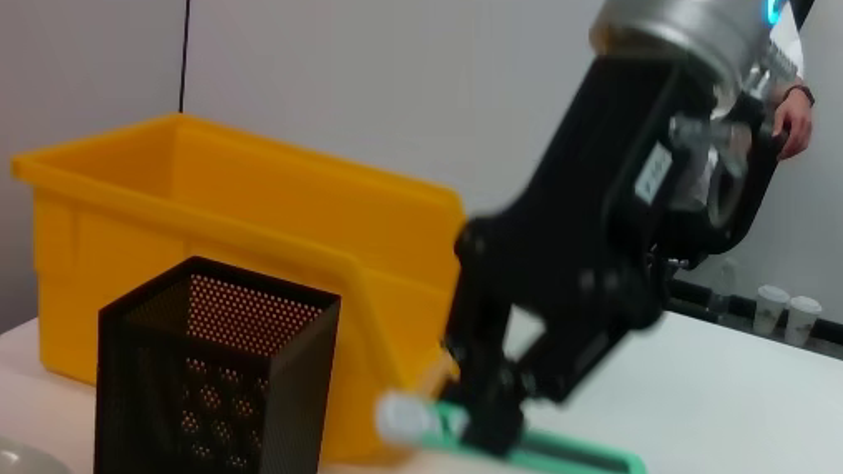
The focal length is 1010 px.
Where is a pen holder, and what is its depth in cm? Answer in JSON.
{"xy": [216, 353], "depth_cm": 38.0}
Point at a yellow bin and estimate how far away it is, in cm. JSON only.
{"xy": [138, 198], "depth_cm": 47.4}
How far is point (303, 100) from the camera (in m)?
0.840
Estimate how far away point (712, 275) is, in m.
2.922
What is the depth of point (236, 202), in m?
0.607
